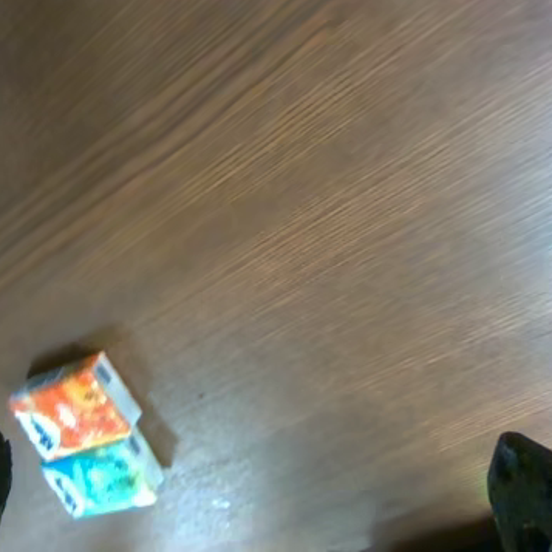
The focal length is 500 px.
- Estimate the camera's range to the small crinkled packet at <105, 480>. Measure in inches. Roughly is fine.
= 13
